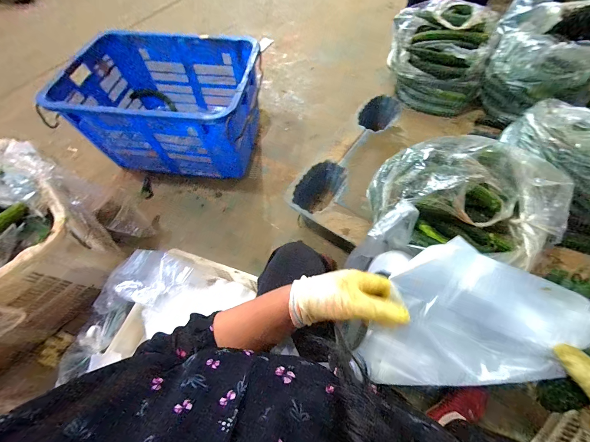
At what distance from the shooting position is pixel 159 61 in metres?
1.09

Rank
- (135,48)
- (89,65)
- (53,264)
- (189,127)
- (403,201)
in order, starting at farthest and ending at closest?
(135,48)
(89,65)
(189,127)
(53,264)
(403,201)

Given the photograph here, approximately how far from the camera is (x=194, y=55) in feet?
3.46

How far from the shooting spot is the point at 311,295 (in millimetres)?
295

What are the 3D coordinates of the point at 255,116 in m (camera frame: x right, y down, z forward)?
(-0.179, -0.478, 1.141)

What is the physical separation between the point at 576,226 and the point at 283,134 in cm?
108.4

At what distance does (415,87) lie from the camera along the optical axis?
3.444 ft

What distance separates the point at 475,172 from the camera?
2.233 feet

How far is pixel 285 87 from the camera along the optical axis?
1.47 meters

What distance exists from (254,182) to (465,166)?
0.77 meters

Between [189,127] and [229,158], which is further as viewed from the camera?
[229,158]

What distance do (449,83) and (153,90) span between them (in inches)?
53.04

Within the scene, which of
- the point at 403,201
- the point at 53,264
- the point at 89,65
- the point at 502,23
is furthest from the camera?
the point at 502,23

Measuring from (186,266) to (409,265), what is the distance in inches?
25.10

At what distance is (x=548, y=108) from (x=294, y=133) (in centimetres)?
92.2

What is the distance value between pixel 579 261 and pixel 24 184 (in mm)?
1496

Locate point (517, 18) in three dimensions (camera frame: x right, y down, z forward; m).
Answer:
(1.243, -1.134, 1.397)

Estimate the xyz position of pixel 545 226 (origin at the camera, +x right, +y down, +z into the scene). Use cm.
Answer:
(61.9, 1.4, 61.9)

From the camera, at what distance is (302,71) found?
1.45 meters

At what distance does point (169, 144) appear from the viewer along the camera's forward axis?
3.138 feet

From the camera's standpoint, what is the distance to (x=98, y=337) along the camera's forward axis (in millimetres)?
690

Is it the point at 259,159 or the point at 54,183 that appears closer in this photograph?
the point at 54,183

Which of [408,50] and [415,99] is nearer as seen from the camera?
[408,50]
